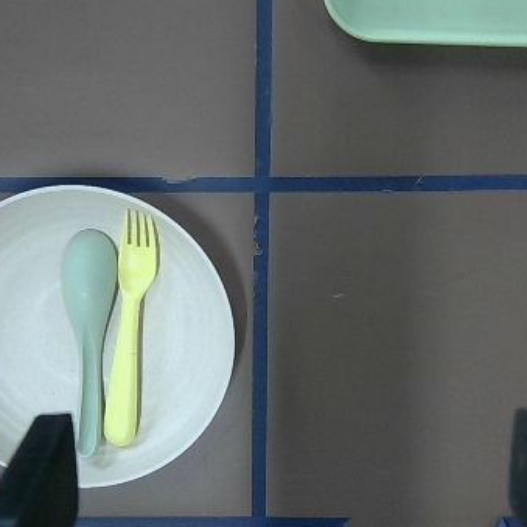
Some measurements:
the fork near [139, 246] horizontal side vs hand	Left.
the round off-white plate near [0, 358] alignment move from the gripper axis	Left: 0.179 m / down: 0.097 m.
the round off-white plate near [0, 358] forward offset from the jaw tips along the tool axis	0.312 m.
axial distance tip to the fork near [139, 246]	0.306 m.
